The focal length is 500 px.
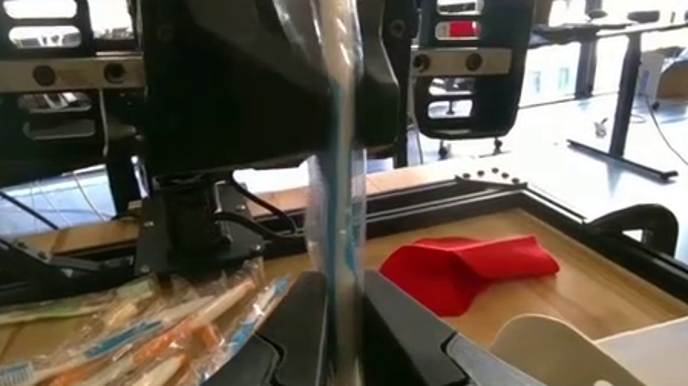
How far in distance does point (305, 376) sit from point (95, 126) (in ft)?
0.430

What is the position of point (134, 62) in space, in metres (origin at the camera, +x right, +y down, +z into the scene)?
(-0.064, -0.040, 0.145)

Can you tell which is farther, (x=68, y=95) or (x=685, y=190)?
(x=685, y=190)

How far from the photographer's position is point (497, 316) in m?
0.404

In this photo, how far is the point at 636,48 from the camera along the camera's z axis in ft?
9.060

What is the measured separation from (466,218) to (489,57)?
0.396m

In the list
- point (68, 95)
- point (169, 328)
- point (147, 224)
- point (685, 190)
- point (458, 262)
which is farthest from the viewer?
point (685, 190)

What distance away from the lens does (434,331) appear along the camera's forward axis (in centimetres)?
7.5

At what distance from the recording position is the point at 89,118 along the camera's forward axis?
0.515 feet

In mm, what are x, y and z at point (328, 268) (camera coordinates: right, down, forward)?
(-3, 14, 95)

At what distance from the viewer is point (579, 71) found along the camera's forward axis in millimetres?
3741

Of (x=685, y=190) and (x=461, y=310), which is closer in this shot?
(x=461, y=310)

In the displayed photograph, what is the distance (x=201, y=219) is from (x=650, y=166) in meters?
3.004

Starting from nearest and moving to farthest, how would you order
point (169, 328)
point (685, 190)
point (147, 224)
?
point (169, 328) → point (147, 224) → point (685, 190)

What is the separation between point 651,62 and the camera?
3.788m

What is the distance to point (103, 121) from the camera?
0.155 m

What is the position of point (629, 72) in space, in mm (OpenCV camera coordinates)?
(1536, -651, 2835)

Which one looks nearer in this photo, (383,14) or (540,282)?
(383,14)

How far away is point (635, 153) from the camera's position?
3.049m

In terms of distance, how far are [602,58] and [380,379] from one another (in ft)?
13.724

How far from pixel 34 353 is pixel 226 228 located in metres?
0.203

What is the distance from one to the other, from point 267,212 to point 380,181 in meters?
0.164

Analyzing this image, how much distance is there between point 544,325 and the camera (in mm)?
268
